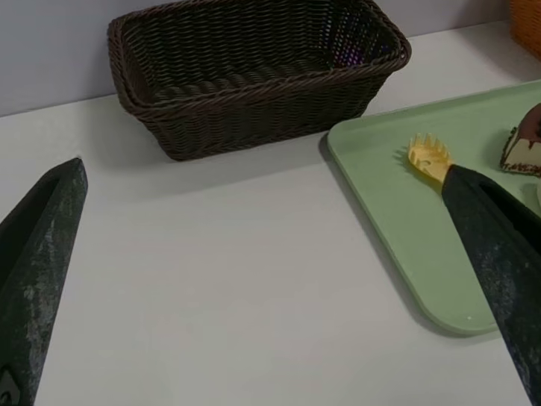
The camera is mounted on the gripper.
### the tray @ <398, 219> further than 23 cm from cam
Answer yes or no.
yes

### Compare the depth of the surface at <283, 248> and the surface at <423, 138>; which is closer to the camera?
the surface at <283, 248>

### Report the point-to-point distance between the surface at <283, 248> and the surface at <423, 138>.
approx. 21.2 cm

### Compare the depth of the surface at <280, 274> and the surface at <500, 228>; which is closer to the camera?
the surface at <500, 228>

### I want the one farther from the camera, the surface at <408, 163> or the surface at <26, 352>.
the surface at <408, 163>

